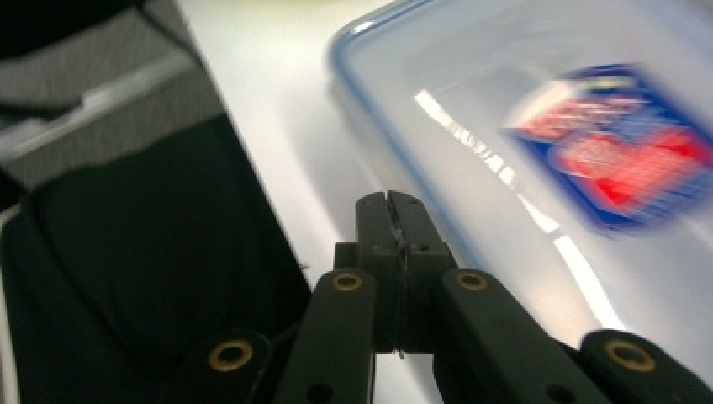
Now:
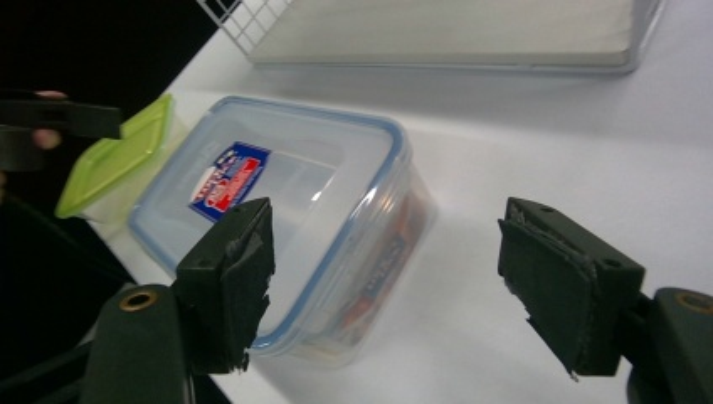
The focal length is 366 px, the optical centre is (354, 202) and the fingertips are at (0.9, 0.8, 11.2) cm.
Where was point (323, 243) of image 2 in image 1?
out of view
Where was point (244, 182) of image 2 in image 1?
[673, 179]
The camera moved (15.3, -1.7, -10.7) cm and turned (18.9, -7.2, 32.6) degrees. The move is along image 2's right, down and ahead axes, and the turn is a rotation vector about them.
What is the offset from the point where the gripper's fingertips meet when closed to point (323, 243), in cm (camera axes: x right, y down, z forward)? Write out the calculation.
In image 1: out of view, so can't triangulate
Depth by eye ≈ 15.5 cm
Right of the camera = (x − centre x) × depth ÷ focal length = (323 − 354) × 15.5 ÷ 366 = -1.3 cm
Down from the camera = (y − centre y) × depth ÷ focal length = (243 − 202) × 15.5 ÷ 366 = 1.7 cm
From the fingertips = (right, down, depth) − fingertips = (-1.3, 1.7, 15.5) − (0.9, 0.8, 11.2) = (-2.2, 0.9, 4.3) cm
Is that point where the fingertips would close? no
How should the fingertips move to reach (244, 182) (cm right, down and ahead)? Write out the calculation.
In image 1: (673, 179)
Lens distortion: small
With the camera's turn undone = (673, 179) rotated by (-18.9, 7.2, -32.6) degrees = (707, 102)
Shift in x = 707 − 244 = 463 px
Pixels from centre = 707 − 354 = 353 px
Depth = (focal length × move right − pixels from centre × move ahead) ÷ shift = (366 × 15.3 − 353 × (-10.7)) ÷ 463 = (5599.8 − (-3777.1)) ÷ 463 = 9376.9 ÷ 463 = 20.3 cm
Right of the camera = (x − centre x) × depth ÷ focal length = (244 − 354) × 20.3 ÷ 366 = -6.1 cm
Down from the camera = (y − centre y) × depth ÷ focal length = (182 − 202) × 20.3 ÷ 366 = -1.1 cm
From the fingertips = (right, down, depth) − fingertips = (-6.1, -1.1, 20.3) − (0.9, 0.8, 11.2) = (-7.0, -1.9, 9.1) cm
Is that point where the fingertips would close? no
